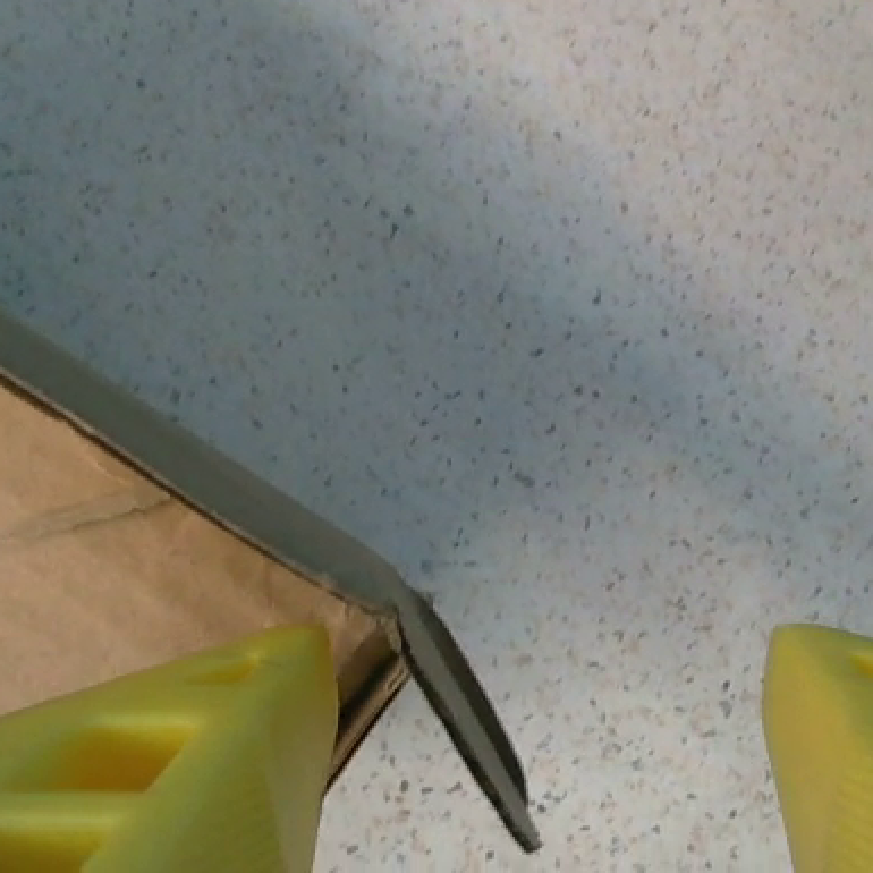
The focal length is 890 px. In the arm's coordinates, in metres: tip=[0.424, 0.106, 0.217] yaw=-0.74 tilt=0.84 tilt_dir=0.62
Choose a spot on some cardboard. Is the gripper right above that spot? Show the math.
Cardboard: at (26, 543)
Where the gripper would land: (402, 668)
Offset right in the picture ≈ -0.066 m
Offset up in the picture ≈ 0.017 m
Picture right, in the arm's axes = (cos(yaw), sin(yaw)) = (cos(-0.74), sin(-0.74)) = (0.738, -0.674)
Picture up, in the arm's axes = (-sin(yaw), cos(yaw)) = (0.674, 0.738)
Move = offset right · picture right + offset up · picture up = -0.066 · (0.738, -0.674) + 0.017 · (0.674, 0.738) = (-0.037, 0.057) m
Goal = tip + move = (0.424, 0.106) + (-0.037, 0.057) = (0.387, 0.163) m
Distance to move = √((-0.037)² + 0.057²) = 0.068 m
Lined up (within 0.02 m)? 0.068 ≥ 0.02, so no
